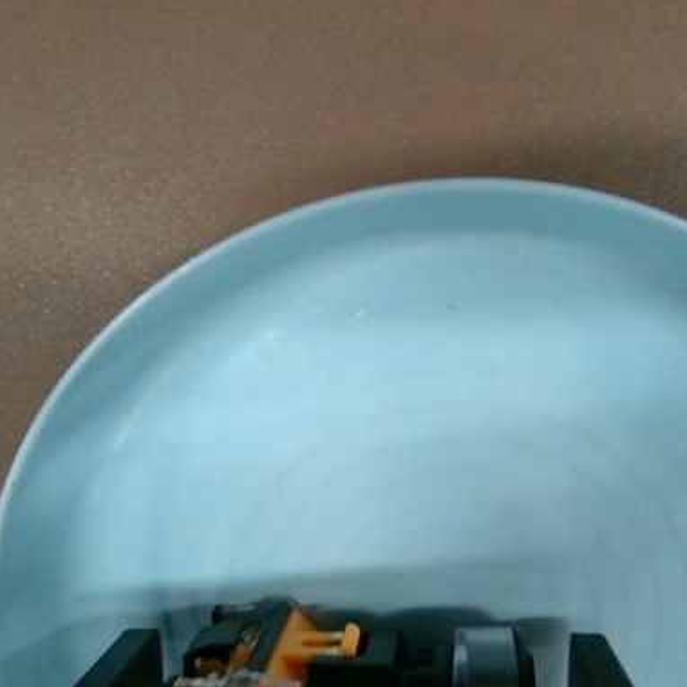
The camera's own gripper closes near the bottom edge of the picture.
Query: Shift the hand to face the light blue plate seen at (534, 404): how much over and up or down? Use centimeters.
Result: right: 3.5 centimeters and up: 6.5 centimeters
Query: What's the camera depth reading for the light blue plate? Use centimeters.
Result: 13.7 centimeters
